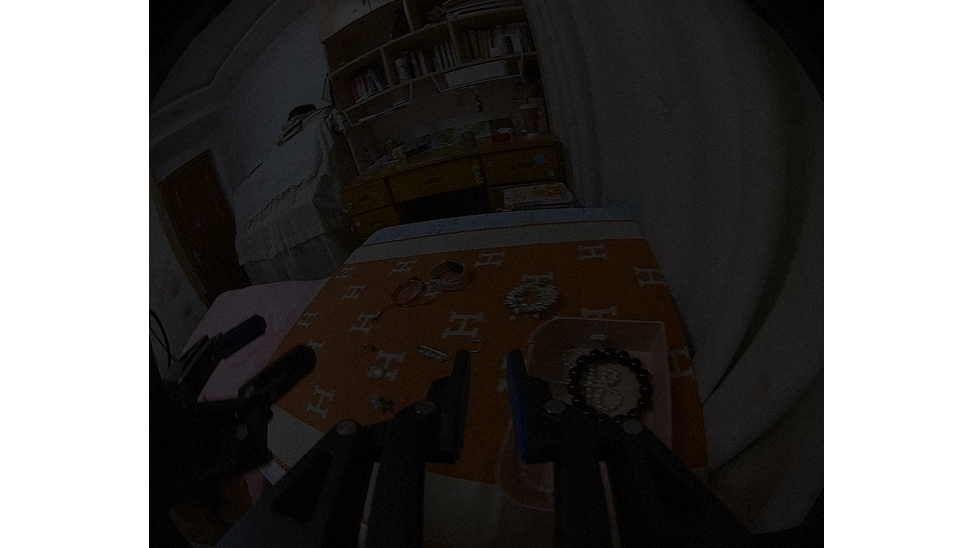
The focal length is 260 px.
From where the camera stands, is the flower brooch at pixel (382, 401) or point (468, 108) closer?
the flower brooch at pixel (382, 401)
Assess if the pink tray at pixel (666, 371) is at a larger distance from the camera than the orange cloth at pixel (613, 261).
no
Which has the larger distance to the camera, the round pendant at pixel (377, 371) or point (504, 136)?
point (504, 136)
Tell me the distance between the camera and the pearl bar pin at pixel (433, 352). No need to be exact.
31 cm
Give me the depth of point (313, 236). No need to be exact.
130 cm
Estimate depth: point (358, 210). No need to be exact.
127 cm
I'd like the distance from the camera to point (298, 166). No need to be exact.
116 cm
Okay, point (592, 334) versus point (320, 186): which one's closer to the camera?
point (592, 334)
